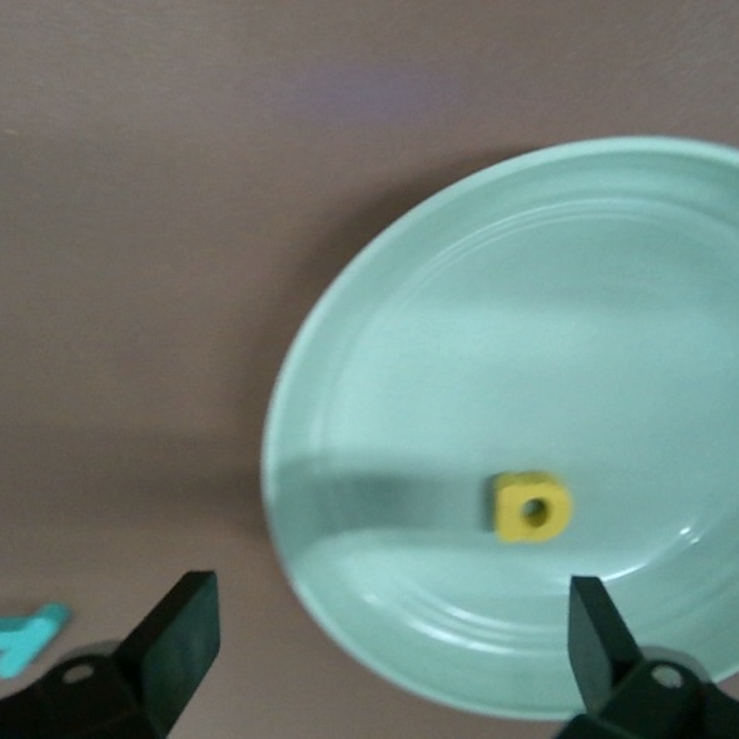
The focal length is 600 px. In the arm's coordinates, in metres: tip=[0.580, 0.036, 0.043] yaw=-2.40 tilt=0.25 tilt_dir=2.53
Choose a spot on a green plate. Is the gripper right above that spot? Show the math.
Green plate: at (655, 322)
Going straight down, the gripper lands at: (398, 507)
Gap right in the picture ≈ 0.082 m
Gap up in the picture ≈ 0.063 m
Picture right, in the arm's axes = (cos(yaw), sin(yaw)) = (cos(-2.40), sin(-2.40)) = (-0.737, -0.675)
Picture up, in the arm's axes = (-sin(yaw), cos(yaw)) = (0.675, -0.737)
Move = gap right × picture right + gap up × picture up = 0.082 × (-0.737, -0.675) + 0.063 × (0.675, -0.737) = (-0.018, -0.102) m
Goal = tip + move = (0.580, 0.036) + (-0.018, -0.102) = (0.562, -0.066) m
Length of the move = √((-0.018)² + (-0.102)²) = 0.104 m
Lined up (within 0.02 m)? 0.104 ≥ 0.02, so no
